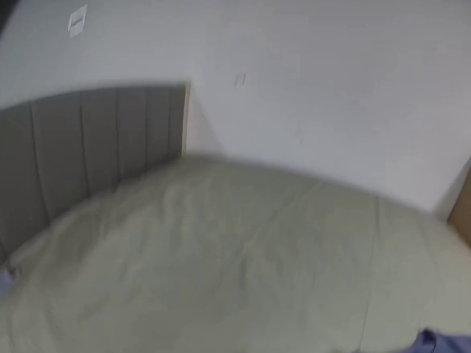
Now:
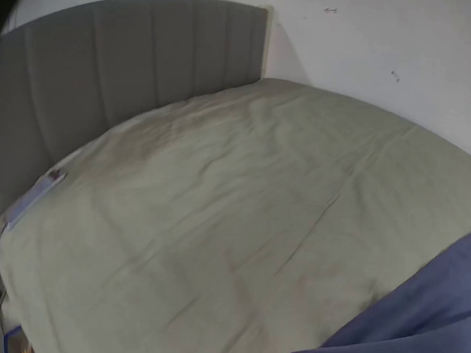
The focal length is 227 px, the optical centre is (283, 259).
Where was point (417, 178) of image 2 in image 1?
[306, 242]
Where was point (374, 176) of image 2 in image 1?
[262, 252]
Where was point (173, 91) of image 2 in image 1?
[101, 181]
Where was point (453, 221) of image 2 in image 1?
[338, 274]
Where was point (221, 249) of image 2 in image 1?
[138, 337]
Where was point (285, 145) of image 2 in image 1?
[188, 236]
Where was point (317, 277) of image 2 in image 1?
[204, 350]
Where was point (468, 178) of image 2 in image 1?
[367, 222]
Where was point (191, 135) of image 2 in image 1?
[115, 233]
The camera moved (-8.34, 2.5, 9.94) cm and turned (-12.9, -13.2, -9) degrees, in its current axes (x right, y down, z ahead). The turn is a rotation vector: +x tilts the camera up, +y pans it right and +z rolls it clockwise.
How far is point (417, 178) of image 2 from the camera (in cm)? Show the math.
Match in image 1: (306, 242)
Lens distortion: too large to triangulate
Depth by eye ≈ 39.4 cm
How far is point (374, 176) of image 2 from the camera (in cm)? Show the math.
Match in image 1: (262, 252)
Lens distortion: too large to triangulate
Depth by eye ≈ 35.9 cm
